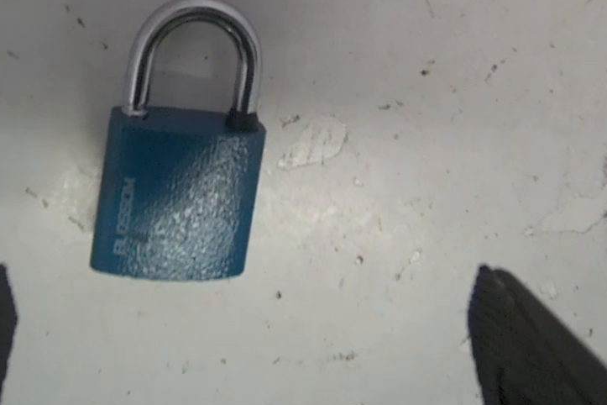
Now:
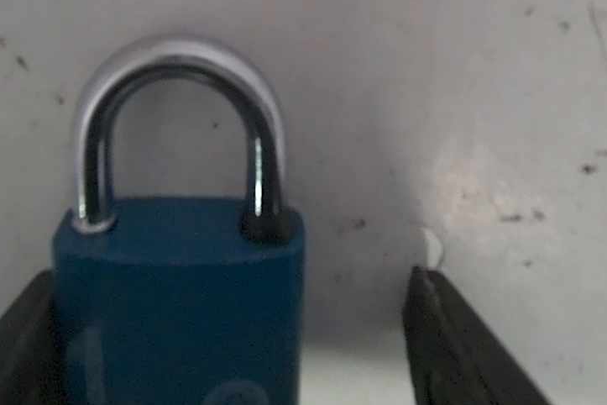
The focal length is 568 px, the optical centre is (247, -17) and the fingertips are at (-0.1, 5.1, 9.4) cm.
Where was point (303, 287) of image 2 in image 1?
[261, 162]
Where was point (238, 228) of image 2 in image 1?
[224, 122]
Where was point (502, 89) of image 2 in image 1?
[374, 26]
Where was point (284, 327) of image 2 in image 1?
[248, 186]
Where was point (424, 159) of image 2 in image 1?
[332, 72]
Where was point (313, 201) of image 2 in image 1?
[267, 106]
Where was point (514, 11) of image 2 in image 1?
out of view
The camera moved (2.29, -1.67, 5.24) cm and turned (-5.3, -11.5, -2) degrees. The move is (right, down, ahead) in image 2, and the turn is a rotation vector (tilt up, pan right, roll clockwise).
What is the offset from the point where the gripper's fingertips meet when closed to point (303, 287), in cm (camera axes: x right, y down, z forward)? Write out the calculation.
Same point in image 1: (261, 162)
Lens distortion: small
Without the rotation = (261, 162) rotated by (5.3, 11.5, 2) degrees = (370, 112)
Parallax in y = 112 − 287 = -175 px
Pixels from centre = 112 − (-17) = 129 px
Depth = (focal length × move down − pixels from centre × move ahead) / parallax = (568 × (-1.67) − 129 × 5.24) / (-175) = (-948.56 − 675.96) / (-175) = -1624.52 / (-175) = 9.3 cm
Right of the camera ≈ 0.9 cm
Down from the camera ≈ 4.6 cm
From the fingertips = (right, down, depth) − fingertips = (0.9, 4.6, 9.3) − (-0.1, 5.1, 9.4) = (1.0, -0.5, -0.1) cm
If I closed now, would that point be between the fingertips? yes
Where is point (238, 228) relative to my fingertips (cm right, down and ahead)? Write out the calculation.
Same point in image 1: (224, 122)
Lens distortion: small
Without the rotation = (224, 122) rotated by (5.3, 11.5, 2) degrees = (334, 70)
Parallax in y = 70 − 228 = -158 px
Pixels from centre = 70 − (-17) = 87 px
Depth = (focal length × move down − pixels from centre × move ahead) / parallax = (568 × (-1.67) − 87 × 5.24) / (-158) = (-948.56 − 455.88) / (-158) = -1404.44 / (-158) = 8.9 cm
Right of the camera ≈ -0.2 cm
Down from the camera ≈ 3.6 cm
From the fingertips = (right, down, depth) − fingertips = (-0.2, 3.6, 8.9) − (-0.1, 5.1, 9.4) = (-0.1, -1.5, -0.5) cm
If I closed now, would that point be between the fingertips? maybe
